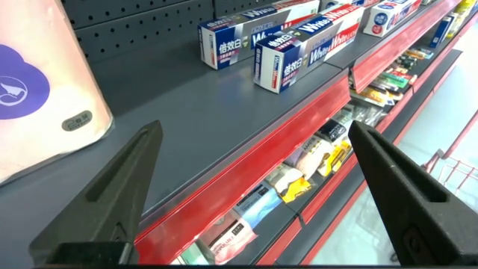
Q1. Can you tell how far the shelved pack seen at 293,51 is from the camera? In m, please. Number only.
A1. 0.287

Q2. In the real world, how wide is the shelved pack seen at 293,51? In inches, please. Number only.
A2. 2.7

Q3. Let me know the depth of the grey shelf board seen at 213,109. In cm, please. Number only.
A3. 29.7

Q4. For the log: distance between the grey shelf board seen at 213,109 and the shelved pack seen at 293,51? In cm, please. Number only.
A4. 11.6

